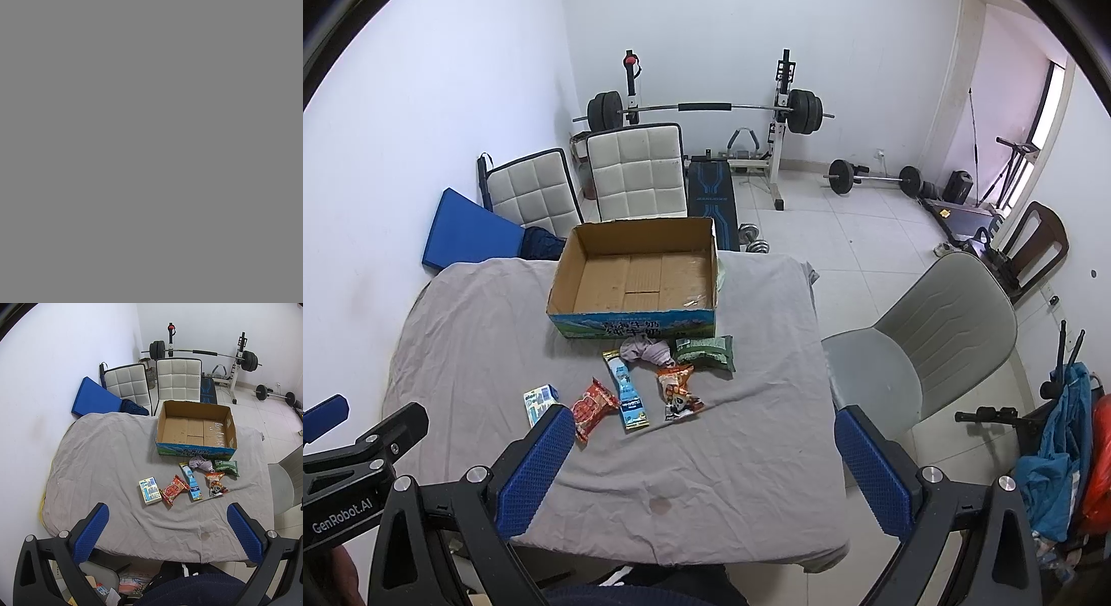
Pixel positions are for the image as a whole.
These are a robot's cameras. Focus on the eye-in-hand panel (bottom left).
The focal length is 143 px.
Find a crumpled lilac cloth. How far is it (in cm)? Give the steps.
Location: (199, 464)
Opposite edges: (189, 460), (212, 466)
Size in the image = √((212 − 189)² + (466 − 460)²) = 24 px
Physical size ≈ 10.1 cm
Distance = focal length × physical size / size in the image = 143 × 10.1 / 24 = 60.2 cm
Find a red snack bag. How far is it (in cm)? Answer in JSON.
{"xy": [173, 490], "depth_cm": 54.4}
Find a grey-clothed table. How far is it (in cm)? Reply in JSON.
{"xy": [101, 452], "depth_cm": 66.5}
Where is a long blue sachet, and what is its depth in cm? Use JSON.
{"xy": [191, 481], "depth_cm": 56.3}
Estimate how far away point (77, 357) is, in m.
0.63
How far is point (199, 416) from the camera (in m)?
0.72
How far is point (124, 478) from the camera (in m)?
0.60
